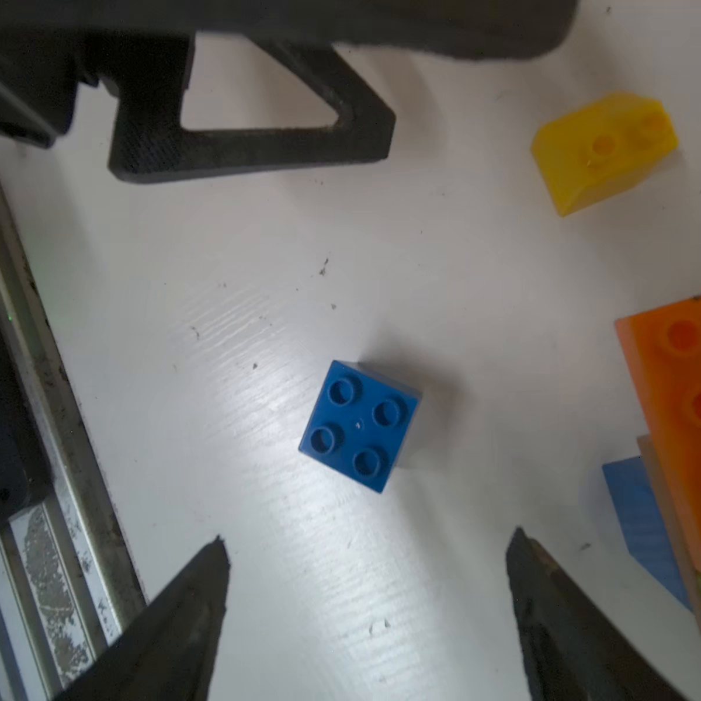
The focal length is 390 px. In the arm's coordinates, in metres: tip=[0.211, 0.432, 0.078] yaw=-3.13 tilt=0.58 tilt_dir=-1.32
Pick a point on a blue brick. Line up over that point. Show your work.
Blue brick: pixel (360, 424)
Going straight down, the gripper lands at: (384, 495)
Error right in the image ~ -0.005 m
Error up in the image ~ 0.030 m
Image right, in the arm's axes = (cos(yaw), sin(yaw)) = (cos(-3.13), sin(-3.13)) = (-1.000, -0.012)
Image up, in the arm's axes = (-sin(yaw), cos(yaw)) = (0.012, -1.000)
Move = error right * image right + error up * image up = -0.005 * (-1.000, -0.012) + 0.030 * (0.012, -1.000) = (0.005, -0.030) m
Goal = tip + move = (0.211, 0.432) + (0.005, -0.030) = (0.216, 0.402) m
Distance to move = sqrt(0.005**2 + (-0.030)**2) = 0.030 m
Lined up already (within 0.02 m)? 0.030 >= 0.02, so no
